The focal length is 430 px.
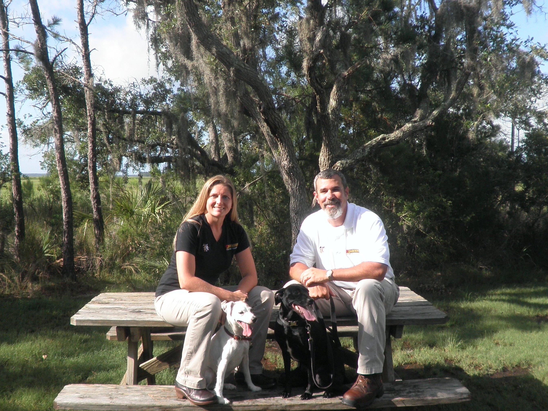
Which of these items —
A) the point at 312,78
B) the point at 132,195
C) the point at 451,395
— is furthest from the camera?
the point at 132,195

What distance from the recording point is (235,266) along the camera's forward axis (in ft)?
22.9

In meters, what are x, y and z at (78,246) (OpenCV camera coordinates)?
(-3.47, 0.72, 7.60)

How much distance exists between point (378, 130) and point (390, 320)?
524 centimetres

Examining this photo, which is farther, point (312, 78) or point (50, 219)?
point (50, 219)

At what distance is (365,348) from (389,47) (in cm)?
554

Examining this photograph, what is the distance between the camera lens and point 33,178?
37.0 ft

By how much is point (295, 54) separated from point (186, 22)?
2.22 m

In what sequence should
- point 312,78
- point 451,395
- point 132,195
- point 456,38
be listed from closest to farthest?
point 451,395, point 312,78, point 456,38, point 132,195

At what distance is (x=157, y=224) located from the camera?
729 cm

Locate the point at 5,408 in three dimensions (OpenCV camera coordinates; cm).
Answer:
(-191, 145, 306)

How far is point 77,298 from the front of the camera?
624cm

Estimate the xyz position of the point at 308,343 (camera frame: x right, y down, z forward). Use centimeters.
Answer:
(22, 87, 267)

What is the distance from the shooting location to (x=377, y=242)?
120 inches

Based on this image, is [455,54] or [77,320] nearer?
[77,320]

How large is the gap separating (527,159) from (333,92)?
4.63 metres

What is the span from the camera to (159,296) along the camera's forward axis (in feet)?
10.2

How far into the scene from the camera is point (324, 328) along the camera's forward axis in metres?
2.68

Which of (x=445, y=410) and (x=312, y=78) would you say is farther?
(x=312, y=78)

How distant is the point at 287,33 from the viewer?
6920 mm

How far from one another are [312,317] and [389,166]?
5143 millimetres

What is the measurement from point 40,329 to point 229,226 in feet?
10.5

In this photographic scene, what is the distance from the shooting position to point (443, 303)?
6084mm
